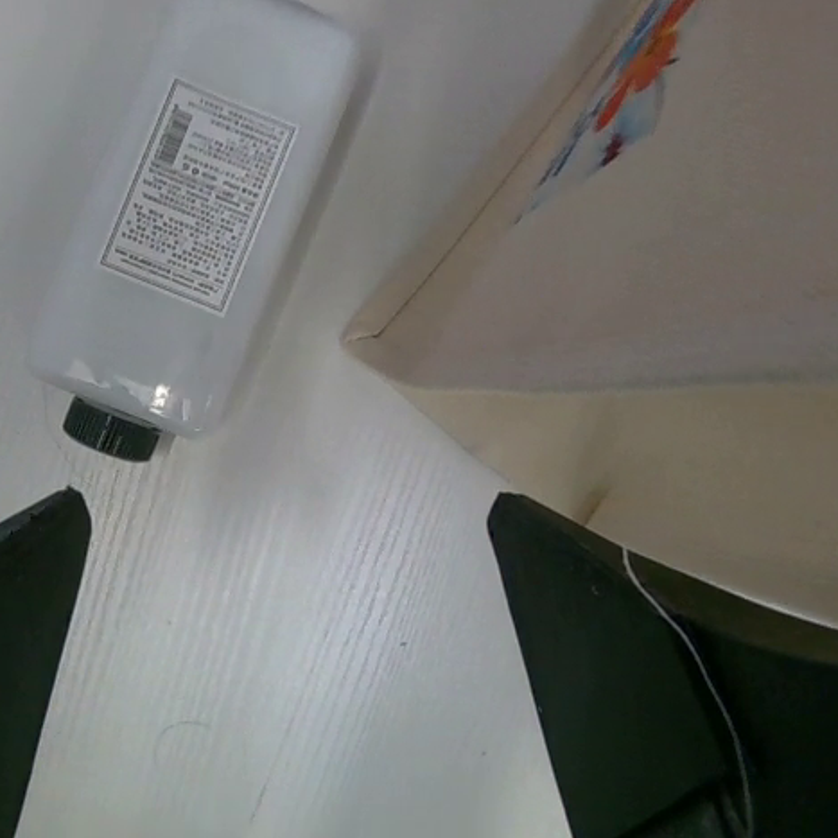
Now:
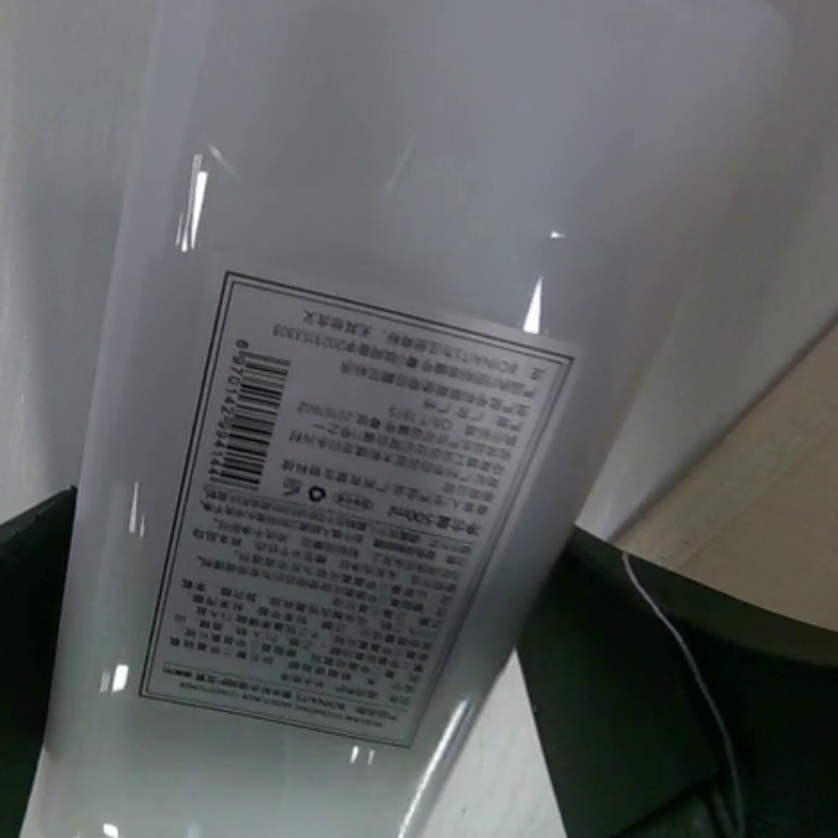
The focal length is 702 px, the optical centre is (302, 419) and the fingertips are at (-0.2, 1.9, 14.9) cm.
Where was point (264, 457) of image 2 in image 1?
[177, 152]
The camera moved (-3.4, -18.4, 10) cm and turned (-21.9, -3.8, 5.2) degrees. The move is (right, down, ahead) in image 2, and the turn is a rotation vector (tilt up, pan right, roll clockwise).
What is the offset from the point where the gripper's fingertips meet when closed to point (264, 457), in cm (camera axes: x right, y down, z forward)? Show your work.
Match in image 1: (177, 152)
Lens distortion: small
Without the rotation = (177, 152) rotated by (21.9, 3.8, -5.2) degrees = (155, -207)
Shift in y = -207 - 457 = -664 px
Pixels from centre = -207 - 419 = -626 px
Depth = (focal length * move down - pixels from centre * move ahead) / shift = (702 * (-18.4) - (-626) * 10) / (-664) = (-12916.8 - (-6260)) / (-664) = -6656.8 / (-664) = 10.0 cm
Right of the camera = (x - centre x) * depth / focal length = (264 - 302) * 10.0 / 702 = -0.5 cm
Down from the camera = (y - centre y) * depth / focal length = (457 - 419) * 10.0 / 702 = 0.5 cm
Offset = (right, down, depth) - fingertips = (-0.5, 0.5, 10.0) - (-0.2, 1.9, 14.9) = (-0.3, -1.4, -4.9) cm
Between the fingers? no
